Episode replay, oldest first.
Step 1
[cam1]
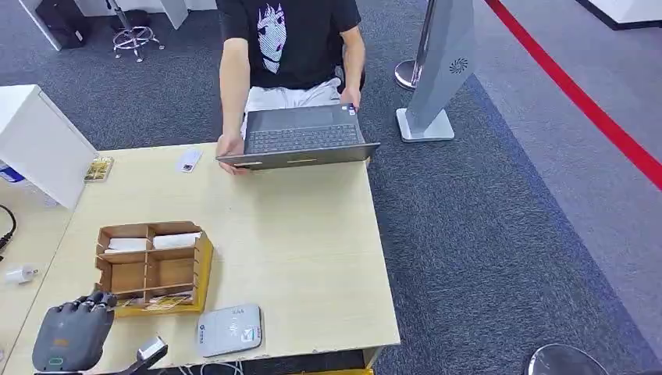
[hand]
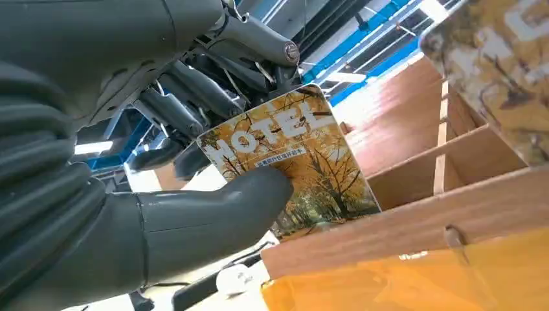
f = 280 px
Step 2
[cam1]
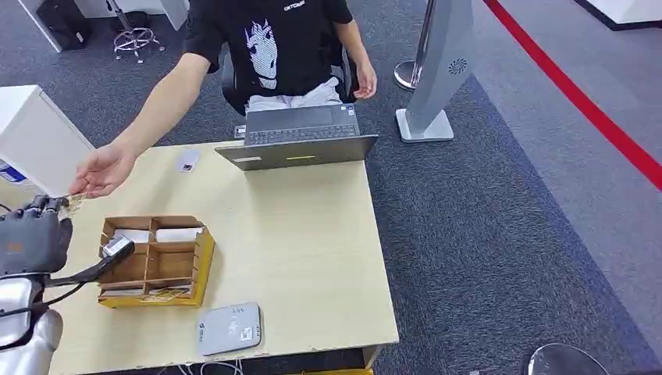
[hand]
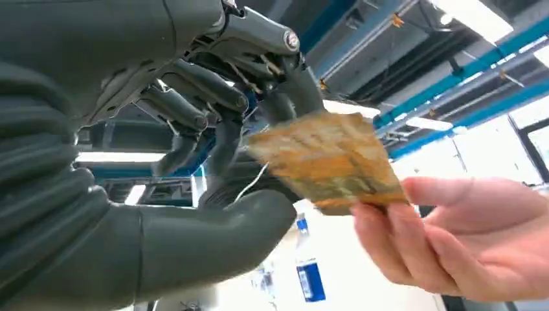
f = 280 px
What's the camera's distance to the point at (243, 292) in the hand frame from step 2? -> approximately 0.749 meters
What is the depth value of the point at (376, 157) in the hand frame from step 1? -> approximately 0.190 meters
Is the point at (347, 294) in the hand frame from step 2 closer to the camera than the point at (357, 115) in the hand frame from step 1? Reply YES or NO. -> NO
